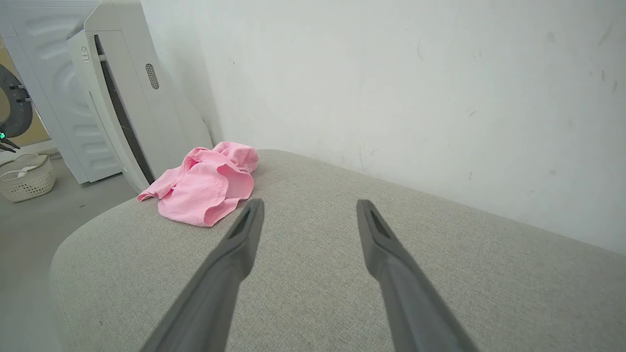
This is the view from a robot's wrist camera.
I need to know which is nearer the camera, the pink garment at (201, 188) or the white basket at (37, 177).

The pink garment sits closer.

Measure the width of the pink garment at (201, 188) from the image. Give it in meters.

I'd put it at 0.194 meters.

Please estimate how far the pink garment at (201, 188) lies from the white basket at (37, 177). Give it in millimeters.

Roughly 1560 millimeters.

